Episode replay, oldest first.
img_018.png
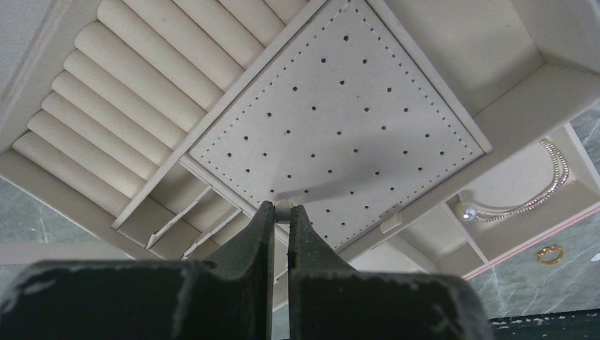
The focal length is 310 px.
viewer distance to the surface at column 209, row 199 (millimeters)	198
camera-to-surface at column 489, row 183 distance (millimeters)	227
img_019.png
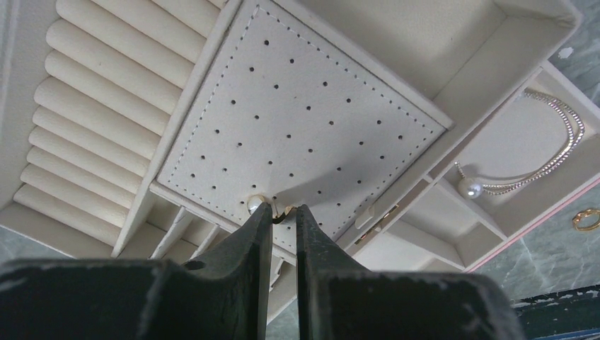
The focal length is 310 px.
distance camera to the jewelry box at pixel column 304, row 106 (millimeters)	130
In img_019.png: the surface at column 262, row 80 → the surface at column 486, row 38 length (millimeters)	105
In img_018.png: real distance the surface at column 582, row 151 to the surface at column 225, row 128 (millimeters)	214
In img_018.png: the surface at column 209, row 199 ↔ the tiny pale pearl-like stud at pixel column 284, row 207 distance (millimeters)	84
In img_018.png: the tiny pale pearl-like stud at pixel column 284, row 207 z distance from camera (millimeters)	132
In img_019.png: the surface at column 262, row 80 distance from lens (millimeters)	126
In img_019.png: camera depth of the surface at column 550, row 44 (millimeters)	104
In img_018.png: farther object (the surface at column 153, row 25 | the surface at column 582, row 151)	surface at column 582, row 151
